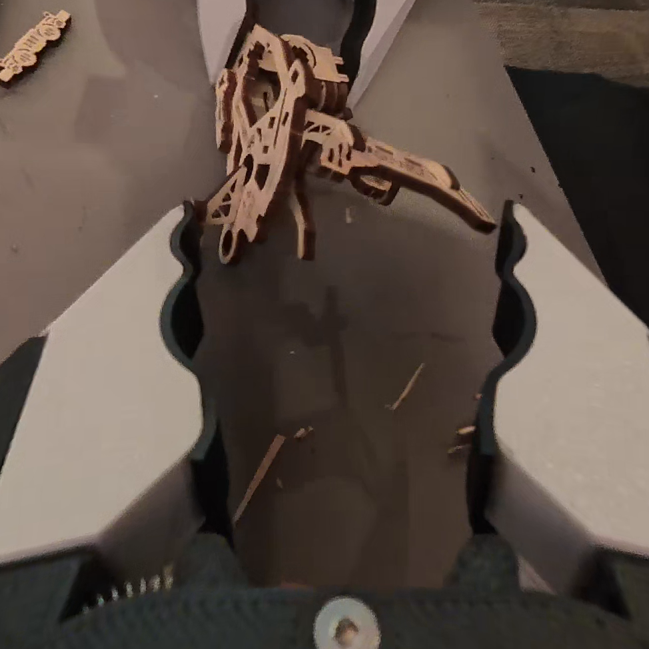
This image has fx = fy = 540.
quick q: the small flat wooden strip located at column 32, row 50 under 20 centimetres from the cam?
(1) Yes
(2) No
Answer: (1) Yes
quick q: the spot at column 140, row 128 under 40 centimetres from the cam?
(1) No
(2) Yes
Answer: (2) Yes
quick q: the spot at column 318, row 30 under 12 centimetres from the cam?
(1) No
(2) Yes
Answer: (1) No
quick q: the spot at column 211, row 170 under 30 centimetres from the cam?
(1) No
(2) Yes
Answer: (2) Yes
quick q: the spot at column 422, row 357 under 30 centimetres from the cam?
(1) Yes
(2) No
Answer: (1) Yes
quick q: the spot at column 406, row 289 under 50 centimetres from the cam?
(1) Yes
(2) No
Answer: (1) Yes
